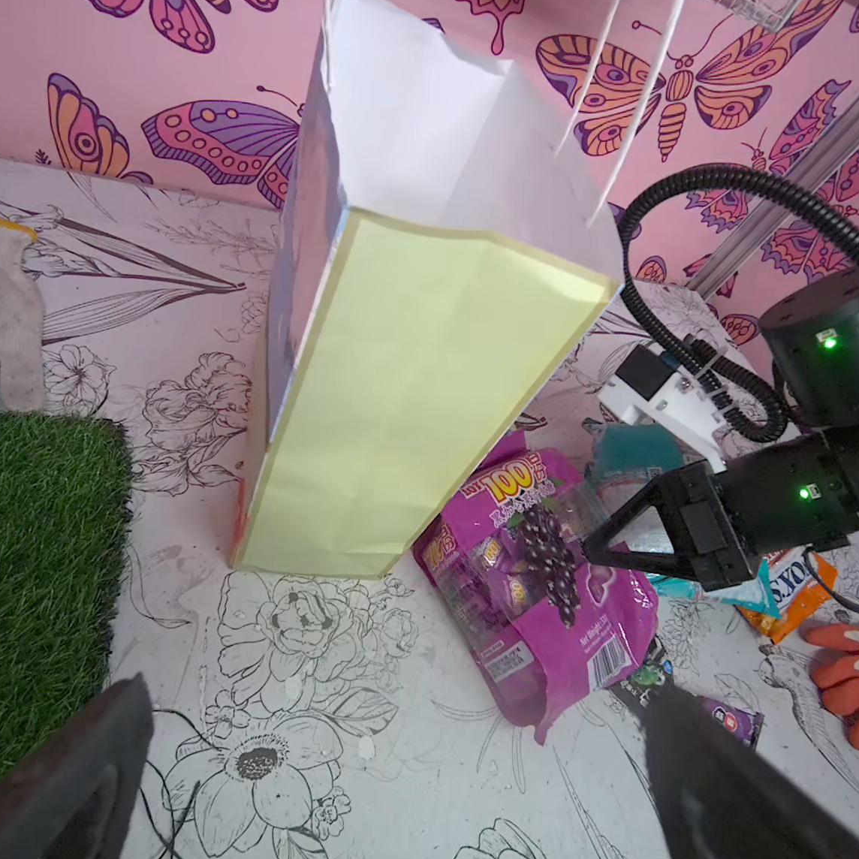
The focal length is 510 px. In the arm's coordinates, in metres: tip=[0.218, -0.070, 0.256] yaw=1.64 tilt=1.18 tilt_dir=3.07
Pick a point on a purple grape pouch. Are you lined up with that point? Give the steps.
Purple grape pouch: at (554, 617)
Going straight down, the gripper lands at: (237, 821)
Gap right in the picture: about 0.181 m
Gap up in the picture: about 0.101 m
Picture right, in the arm's axes = (cos(yaw), sin(yaw)) = (cos(1.64), sin(1.64)) = (-0.069, 0.998)
Picture up, in the arm's axes = (-sin(yaw), cos(yaw)) = (-0.998, -0.069)
Move = gap right * picture right + gap up * picture up = 0.181 * (-0.069, 0.998) + 0.101 * (-0.998, -0.069) = (-0.113, 0.174) m
Target = tip + move = (0.218, -0.070) + (-0.113, 0.174) = (0.105, 0.104) m
Distance to move = sqrt((-0.113)^2 + 0.174^2) = 0.207 m
Lined up (within 0.02 m)? 0.207 >= 0.02, so no
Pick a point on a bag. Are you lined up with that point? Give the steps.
Bag: at (444, 276)
Going straight down, the gripper lands at: (237, 821)
Gap right in the picture: about 0.019 m
Gap up in the picture: about 0.128 m
Picture right, in the arm's axes = (cos(yaw), sin(yaw)) = (cos(1.64), sin(1.64)) = (-0.069, 0.998)
Picture up, in the arm's axes = (-sin(yaw), cos(yaw)) = (-0.998, -0.069)
Move = gap right * picture right + gap up * picture up = 0.019 * (-0.069, 0.998) + 0.128 * (-0.998, -0.069) = (-0.129, 0.010) m
Target = tip + move = (0.218, -0.070) + (-0.129, 0.010) = (0.089, -0.060) m
Distance to move = sqrt((-0.129)^2 + 0.010^2) = 0.129 m
Lined up (within 0.02 m)? 0.129 >= 0.02, so no
